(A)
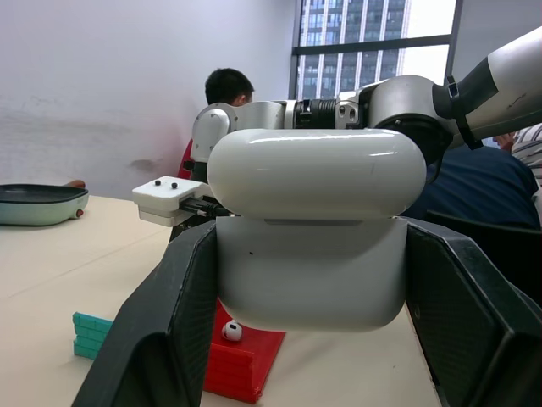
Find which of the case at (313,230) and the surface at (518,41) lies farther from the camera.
surface at (518,41)

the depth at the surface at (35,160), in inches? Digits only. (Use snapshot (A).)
34.7

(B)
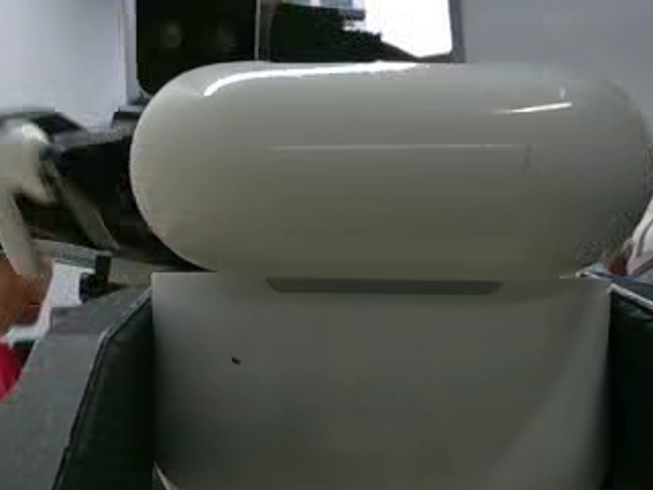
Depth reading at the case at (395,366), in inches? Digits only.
3.5

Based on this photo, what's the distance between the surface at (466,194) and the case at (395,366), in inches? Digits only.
0.8

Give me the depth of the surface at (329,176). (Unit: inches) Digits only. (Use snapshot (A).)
3.0

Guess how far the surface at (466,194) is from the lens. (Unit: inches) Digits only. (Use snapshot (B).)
3.1

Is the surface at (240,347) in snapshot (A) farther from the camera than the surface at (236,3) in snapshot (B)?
yes

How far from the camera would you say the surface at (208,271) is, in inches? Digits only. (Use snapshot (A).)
3.3

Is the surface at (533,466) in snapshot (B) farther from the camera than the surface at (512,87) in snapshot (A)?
no

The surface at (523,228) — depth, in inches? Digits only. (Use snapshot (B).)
3.2

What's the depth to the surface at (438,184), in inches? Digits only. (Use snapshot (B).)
3.1

